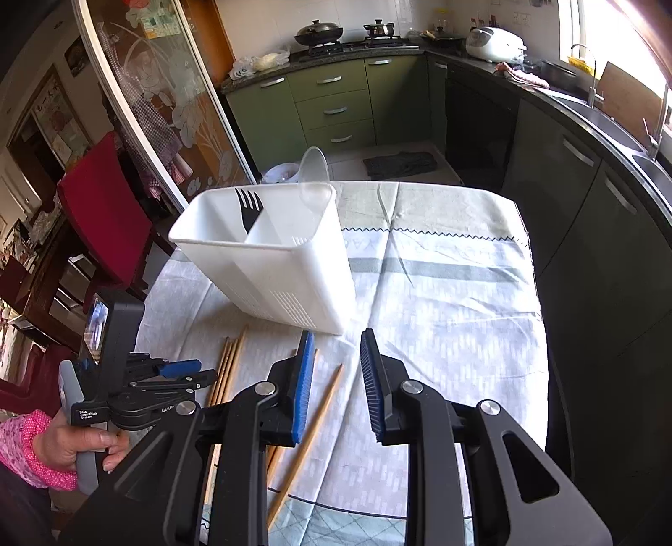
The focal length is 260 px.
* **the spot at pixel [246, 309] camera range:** 11.4 inches
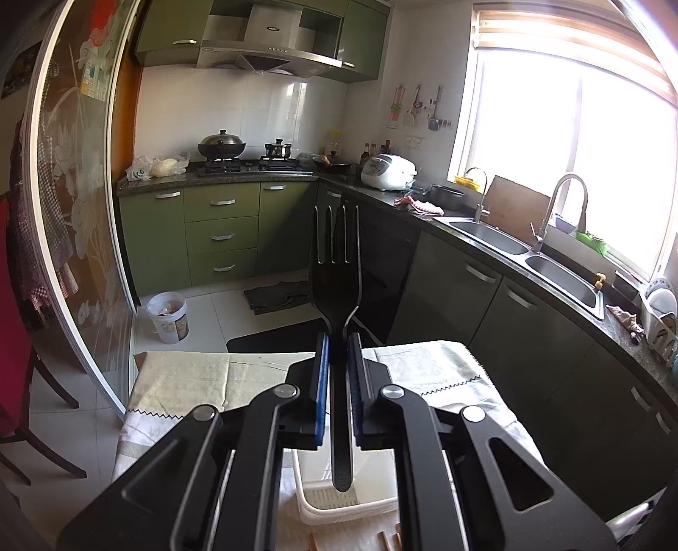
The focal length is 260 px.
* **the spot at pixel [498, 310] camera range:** 30.3 inches
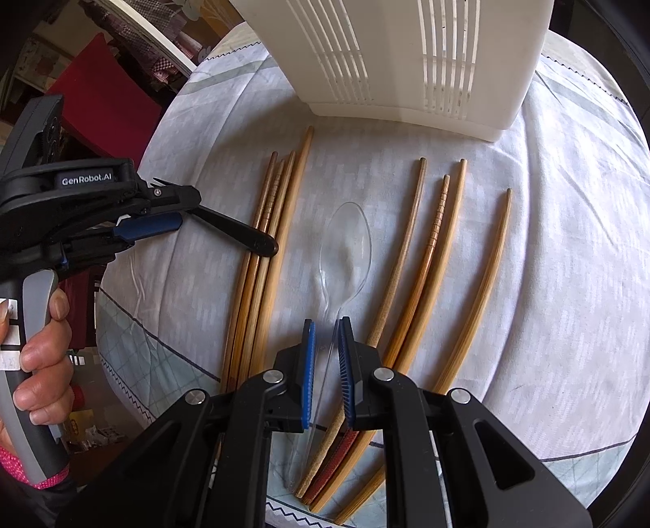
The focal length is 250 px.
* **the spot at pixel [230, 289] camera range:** 6.1 inches
